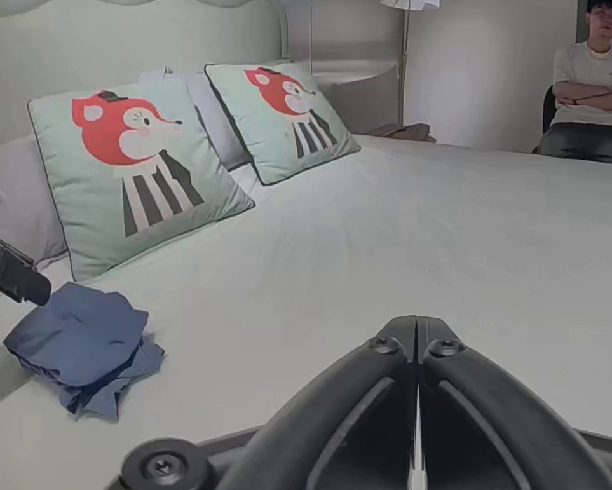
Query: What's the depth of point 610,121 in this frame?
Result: 108.8 centimetres
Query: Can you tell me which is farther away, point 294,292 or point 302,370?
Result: point 294,292
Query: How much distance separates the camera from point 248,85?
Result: 98.0 centimetres
